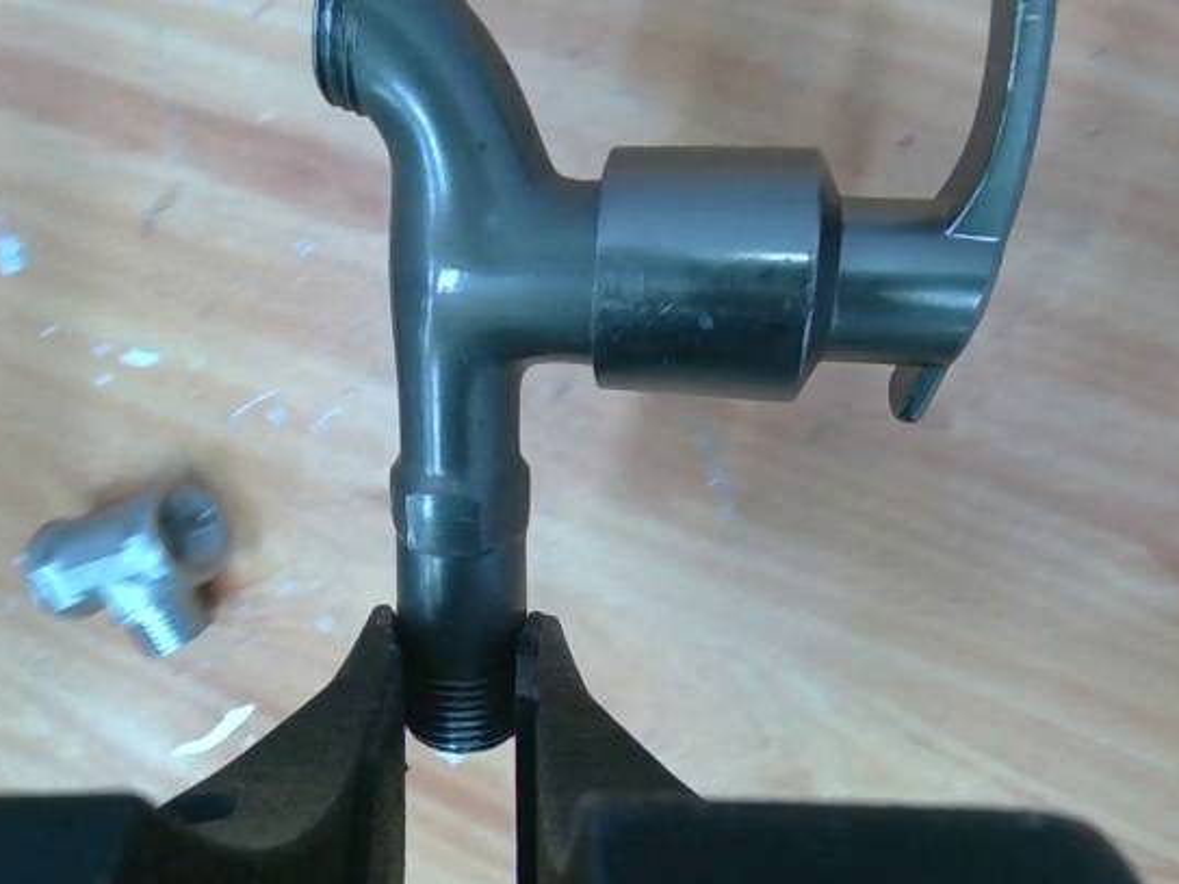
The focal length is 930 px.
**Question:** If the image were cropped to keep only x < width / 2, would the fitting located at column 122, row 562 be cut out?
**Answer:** no

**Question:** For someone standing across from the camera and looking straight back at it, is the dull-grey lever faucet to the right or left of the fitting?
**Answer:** left

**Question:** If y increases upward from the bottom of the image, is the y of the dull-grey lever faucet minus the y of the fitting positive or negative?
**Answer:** positive

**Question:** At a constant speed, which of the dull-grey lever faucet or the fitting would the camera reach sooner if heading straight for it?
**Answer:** the dull-grey lever faucet

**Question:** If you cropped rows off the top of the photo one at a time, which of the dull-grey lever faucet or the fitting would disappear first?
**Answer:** the dull-grey lever faucet

